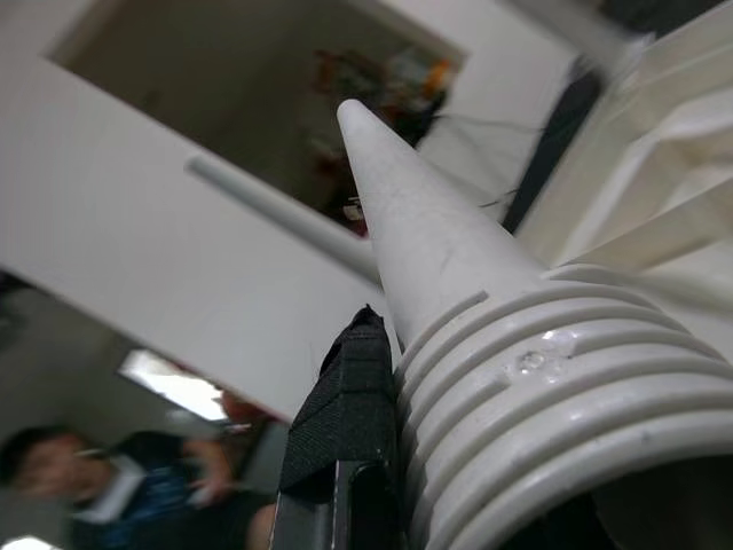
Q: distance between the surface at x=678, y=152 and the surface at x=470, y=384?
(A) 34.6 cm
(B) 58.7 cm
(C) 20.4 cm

A

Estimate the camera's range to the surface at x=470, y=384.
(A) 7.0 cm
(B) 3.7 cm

A

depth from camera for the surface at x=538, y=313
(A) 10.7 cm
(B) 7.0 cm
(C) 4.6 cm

B

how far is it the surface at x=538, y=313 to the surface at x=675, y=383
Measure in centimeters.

2.1 cm

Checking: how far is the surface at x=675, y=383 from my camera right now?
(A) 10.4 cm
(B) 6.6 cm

B

